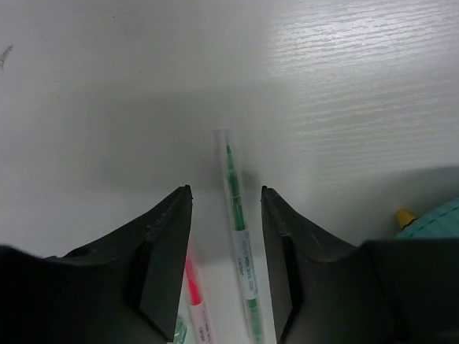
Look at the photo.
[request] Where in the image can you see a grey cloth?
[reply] Not in the image.
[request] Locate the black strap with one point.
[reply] Not in the image.
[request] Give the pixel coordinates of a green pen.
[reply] (238, 226)
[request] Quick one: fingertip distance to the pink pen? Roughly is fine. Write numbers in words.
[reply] Seventy-nine millimetres.
